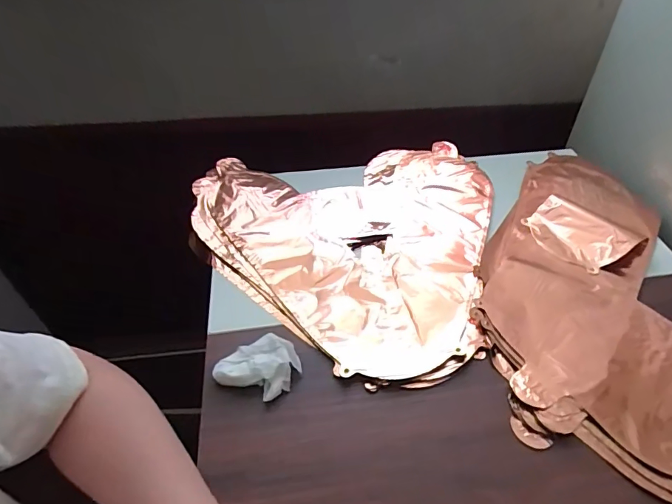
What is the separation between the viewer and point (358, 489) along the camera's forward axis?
353 millimetres

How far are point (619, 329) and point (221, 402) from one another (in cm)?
41.6

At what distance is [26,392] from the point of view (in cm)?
29.7

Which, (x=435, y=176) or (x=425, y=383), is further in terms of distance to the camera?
(x=435, y=176)

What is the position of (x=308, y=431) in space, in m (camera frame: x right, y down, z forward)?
(-0.024, 0.158, 0.389)

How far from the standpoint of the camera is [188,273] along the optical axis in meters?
1.151

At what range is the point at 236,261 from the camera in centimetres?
53.1

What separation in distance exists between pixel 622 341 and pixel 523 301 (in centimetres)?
10.4

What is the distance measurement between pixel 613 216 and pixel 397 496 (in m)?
0.481

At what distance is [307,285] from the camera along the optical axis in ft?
1.624

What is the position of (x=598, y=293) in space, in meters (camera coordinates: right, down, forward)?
(0.303, 0.047, 0.489)

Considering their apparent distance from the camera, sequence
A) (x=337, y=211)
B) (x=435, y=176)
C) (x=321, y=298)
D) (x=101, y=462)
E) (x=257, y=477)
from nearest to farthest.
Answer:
(x=101, y=462), (x=257, y=477), (x=321, y=298), (x=337, y=211), (x=435, y=176)

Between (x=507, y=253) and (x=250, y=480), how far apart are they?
1.253 feet

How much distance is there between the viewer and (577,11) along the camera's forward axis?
963 mm

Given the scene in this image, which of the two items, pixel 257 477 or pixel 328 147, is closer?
pixel 257 477

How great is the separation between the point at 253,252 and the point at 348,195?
0.162 meters

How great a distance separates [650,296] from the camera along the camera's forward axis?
49.2cm

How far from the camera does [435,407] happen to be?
39.9 cm

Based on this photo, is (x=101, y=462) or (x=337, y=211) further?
(x=337, y=211)

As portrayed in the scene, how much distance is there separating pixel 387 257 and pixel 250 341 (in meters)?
0.191

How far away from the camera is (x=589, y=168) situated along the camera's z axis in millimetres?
702

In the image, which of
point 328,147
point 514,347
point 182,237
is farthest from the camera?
point 182,237

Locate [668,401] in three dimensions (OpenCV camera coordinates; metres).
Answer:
(0.312, 0.140, 0.394)
